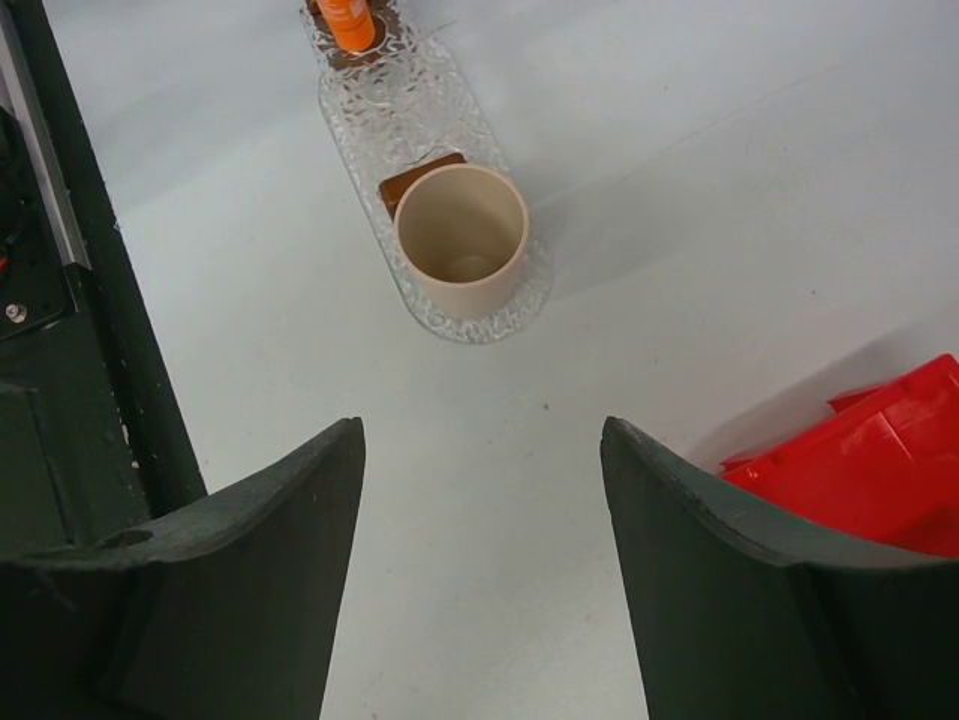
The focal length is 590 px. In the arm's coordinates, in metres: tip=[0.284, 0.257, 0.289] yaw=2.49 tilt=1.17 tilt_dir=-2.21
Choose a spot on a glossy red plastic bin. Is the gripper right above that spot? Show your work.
Glossy red plastic bin: pixel (884, 450)
Spot straight below the gripper: (495, 493)
Error right in the image ≈ 0.271 m
Error up in the image ≈ 0.027 m
Image right, in the arm's axes = (cos(yaw), sin(yaw)) = (cos(2.49), sin(2.49)) = (-0.795, 0.606)
Image up, in the arm's axes = (-sin(yaw), cos(yaw)) = (-0.606, -0.795)
Move = error right × image right + error up × image up = 0.271 × (-0.795, 0.606) + 0.027 × (-0.606, -0.795) = (-0.232, 0.143) m
Goal = tip + move = (0.284, 0.257) + (-0.232, 0.143) = (0.052, 0.400) m
Distance to move = √((-0.232)² + 0.143²) = 0.273 m
Lined up (within 0.02 m)? 0.273 ≥ 0.02, so no
